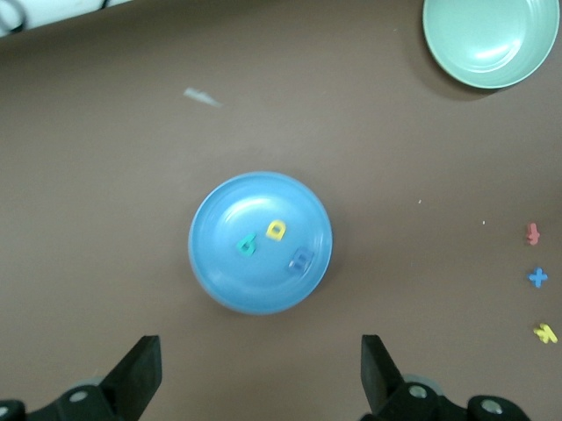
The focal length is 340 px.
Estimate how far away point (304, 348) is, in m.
0.51
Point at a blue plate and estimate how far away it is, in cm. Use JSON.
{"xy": [260, 241], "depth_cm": 49.1}
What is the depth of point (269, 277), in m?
0.49
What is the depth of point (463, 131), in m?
0.51
